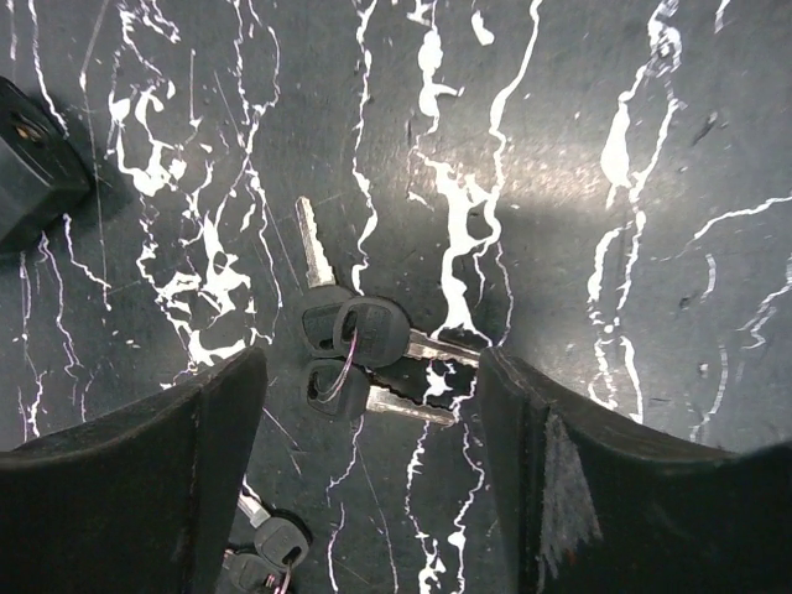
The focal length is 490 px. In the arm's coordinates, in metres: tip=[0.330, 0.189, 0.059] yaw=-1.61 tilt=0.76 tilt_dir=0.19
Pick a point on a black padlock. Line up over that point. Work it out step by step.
Black padlock: pixel (42, 173)
Where the gripper would land: (393, 332)
Error right in the picture ~ -0.130 m
Error up in the picture ~ 0.058 m
Picture right, in the arm's axes = (cos(yaw), sin(yaw)) = (cos(-1.61), sin(-1.61)) = (-0.039, -0.999)
Picture up, in the arm's axes = (-sin(yaw), cos(yaw)) = (0.999, -0.039)
Move = error right * picture right + error up * picture up = -0.130 * (-0.039, -0.999) + 0.058 * (0.999, -0.039) = (0.063, 0.128) m
Goal = tip + move = (0.330, 0.189) + (0.063, 0.128) = (0.393, 0.317) m
Length of the move = sqrt(0.063**2 + 0.128**2) = 0.143 m
Lined up already (within 0.02 m)? 0.143 >= 0.02, so no
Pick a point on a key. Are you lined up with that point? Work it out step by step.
Key: pixel (359, 396)
Where the gripper would land: (393, 332)
Error right in the picture ~ -0.015 m
Error up in the picture ~ -0.028 m
Picture right, in the arm's axes = (cos(yaw), sin(yaw)) = (cos(-1.61), sin(-1.61)) = (-0.039, -0.999)
Picture up, in the arm's axes = (-sin(yaw), cos(yaw)) = (0.999, -0.039)
Move = error right * picture right + error up * picture up = -0.015 * (-0.039, -0.999) + (-0.028) * (0.999, -0.039) = (-0.027, 0.016) m
Goal = tip + move = (0.330, 0.189) + (-0.027, 0.016) = (0.303, 0.205) m
Length of the move = sqrt((-0.027)**2 + 0.016**2) = 0.031 m
Lined up (within 0.02 m)? 0.031 >= 0.02, so no
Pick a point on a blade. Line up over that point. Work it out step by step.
Blade: pixel (319, 275)
Where the gripper would land: (393, 332)
Error right in the picture ~ -0.031 m
Error up in the picture ~ 0.021 m
Picture right, in the arm's axes = (cos(yaw), sin(yaw)) = (cos(-1.61), sin(-1.61)) = (-0.039, -0.999)
Picture up, in the arm's axes = (-sin(yaw), cos(yaw)) = (0.999, -0.039)
Move = error right * picture right + error up * picture up = -0.031 * (-0.039, -0.999) + 0.021 * (0.999, -0.039) = (0.022, 0.030) m
Goal = tip + move = (0.330, 0.189) + (0.022, 0.030) = (0.352, 0.219) m
Length of the move = sqrt(0.022**2 + 0.030**2) = 0.037 m
Lined up already (within 0.02 m)? 0.037 >= 0.02, so no
